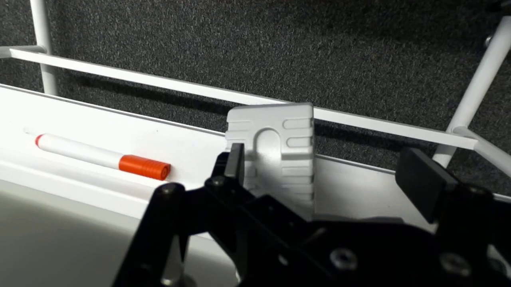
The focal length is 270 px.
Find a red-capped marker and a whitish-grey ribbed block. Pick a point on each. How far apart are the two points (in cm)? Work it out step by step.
Red-capped marker: pixel (82, 152), depth ≈ 26.1 cm
Whitish-grey ribbed block: pixel (268, 143), depth ≈ 16.6 cm
Offset in the image plane ≈ 17.2 cm
Depth offset = 26.1 - 16.6 = 9.5 cm
Straight-line distance = sqrt(offset in the image plane^2 + depth offset^2) = sqrt(17.2^2 + 9.5^2) = 19.6 cm
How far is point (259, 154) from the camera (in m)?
0.168
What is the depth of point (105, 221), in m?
0.618
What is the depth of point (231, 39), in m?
0.851
